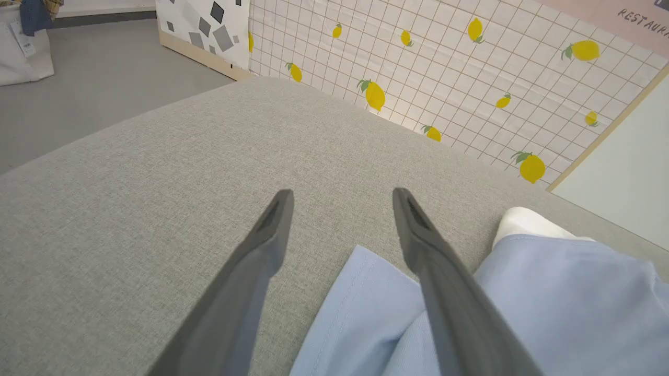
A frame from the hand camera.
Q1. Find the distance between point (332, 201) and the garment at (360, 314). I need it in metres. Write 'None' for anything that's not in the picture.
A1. 0.11

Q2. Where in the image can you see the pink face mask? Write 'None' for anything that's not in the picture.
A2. None

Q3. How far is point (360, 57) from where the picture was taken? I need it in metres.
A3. 0.88

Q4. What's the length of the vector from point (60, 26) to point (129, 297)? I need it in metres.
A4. 1.73

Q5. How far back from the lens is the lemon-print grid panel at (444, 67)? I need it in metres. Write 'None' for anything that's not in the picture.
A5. 0.80

